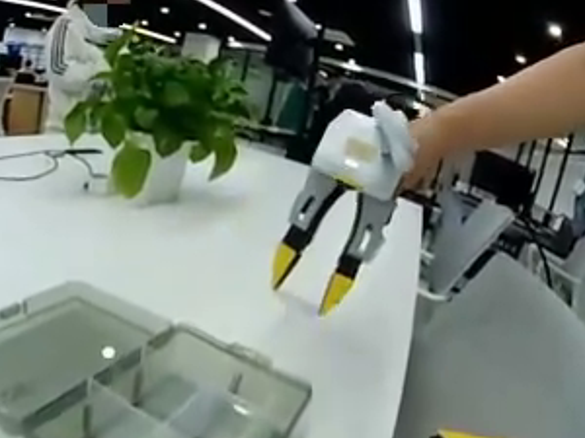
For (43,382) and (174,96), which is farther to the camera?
(174,96)

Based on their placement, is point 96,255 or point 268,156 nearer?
point 96,255

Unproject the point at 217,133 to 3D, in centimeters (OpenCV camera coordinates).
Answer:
(-12.5, -15.0, 69.3)

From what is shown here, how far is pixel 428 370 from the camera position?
15.91 inches

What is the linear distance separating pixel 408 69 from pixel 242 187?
4891 millimetres

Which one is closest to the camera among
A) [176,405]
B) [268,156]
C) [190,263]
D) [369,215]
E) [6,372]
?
[6,372]

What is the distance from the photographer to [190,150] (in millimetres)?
773

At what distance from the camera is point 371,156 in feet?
1.059

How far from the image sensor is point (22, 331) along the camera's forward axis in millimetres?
250

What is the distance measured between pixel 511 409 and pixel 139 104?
66.7cm

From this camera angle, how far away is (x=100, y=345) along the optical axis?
27.2 cm

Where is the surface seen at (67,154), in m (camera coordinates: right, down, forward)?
(-0.565, -0.179, 0.930)

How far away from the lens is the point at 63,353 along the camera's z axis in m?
0.248

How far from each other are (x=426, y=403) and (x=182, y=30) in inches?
224.14

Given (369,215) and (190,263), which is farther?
(190,263)

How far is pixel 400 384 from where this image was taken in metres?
0.391

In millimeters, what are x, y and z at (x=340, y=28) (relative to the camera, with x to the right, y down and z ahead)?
(753, -2564, 5129)

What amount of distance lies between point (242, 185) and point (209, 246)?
0.499 meters

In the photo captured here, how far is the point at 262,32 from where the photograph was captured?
524.2 cm

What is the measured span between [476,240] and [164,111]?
1153 mm

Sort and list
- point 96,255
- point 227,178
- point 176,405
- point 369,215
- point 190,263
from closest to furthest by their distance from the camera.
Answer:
point 176,405 < point 369,215 < point 96,255 < point 190,263 < point 227,178

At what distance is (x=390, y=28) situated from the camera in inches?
191.44

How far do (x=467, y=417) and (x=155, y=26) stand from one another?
580.9cm
